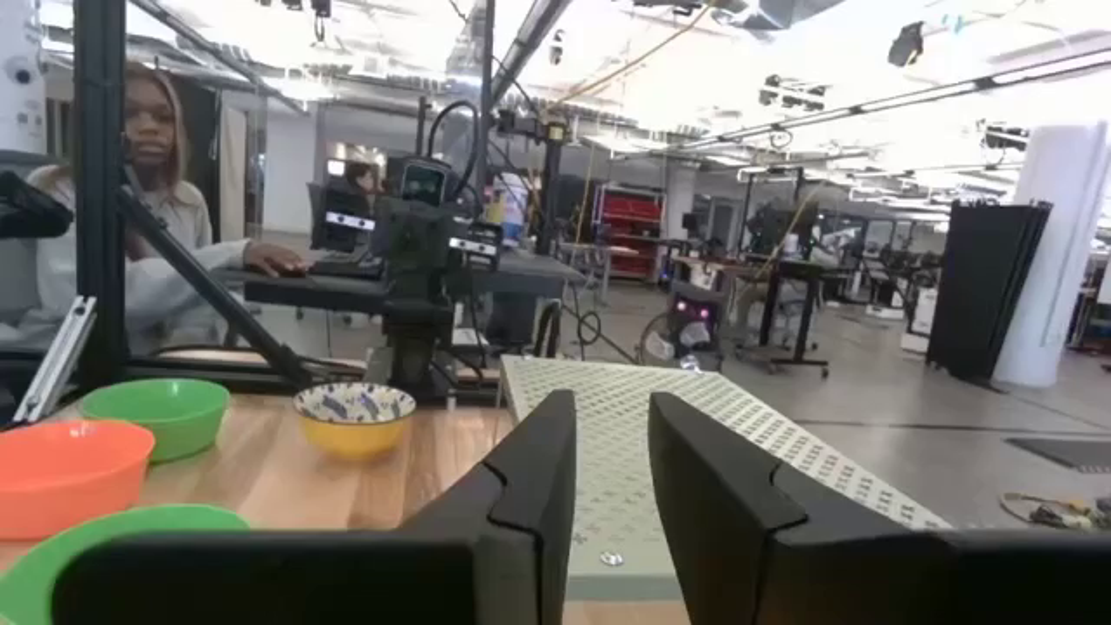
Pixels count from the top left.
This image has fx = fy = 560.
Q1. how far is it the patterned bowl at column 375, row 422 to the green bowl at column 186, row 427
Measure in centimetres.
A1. 17.0 centimetres.

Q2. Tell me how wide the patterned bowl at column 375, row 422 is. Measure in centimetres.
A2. 10.2 centimetres.

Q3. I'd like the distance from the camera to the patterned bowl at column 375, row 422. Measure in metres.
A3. 0.553 metres.

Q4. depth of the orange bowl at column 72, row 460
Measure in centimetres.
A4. 46.7 centimetres.

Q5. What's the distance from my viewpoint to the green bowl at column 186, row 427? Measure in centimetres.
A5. 51.8 centimetres.

